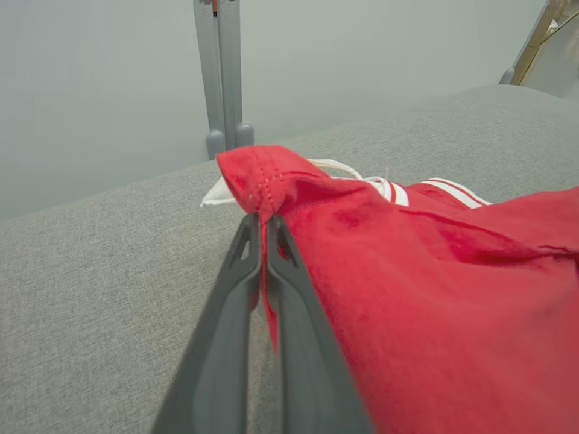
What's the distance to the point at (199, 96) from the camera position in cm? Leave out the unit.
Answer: 52.9
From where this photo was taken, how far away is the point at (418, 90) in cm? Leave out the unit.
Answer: 85.0
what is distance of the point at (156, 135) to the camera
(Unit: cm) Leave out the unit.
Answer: 53.3
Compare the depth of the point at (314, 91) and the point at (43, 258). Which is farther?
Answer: point at (314, 91)
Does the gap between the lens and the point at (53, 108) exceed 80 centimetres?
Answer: no
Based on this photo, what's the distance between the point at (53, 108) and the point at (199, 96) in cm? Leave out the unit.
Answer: 24.2
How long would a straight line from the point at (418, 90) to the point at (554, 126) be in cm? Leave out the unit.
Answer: 47.8
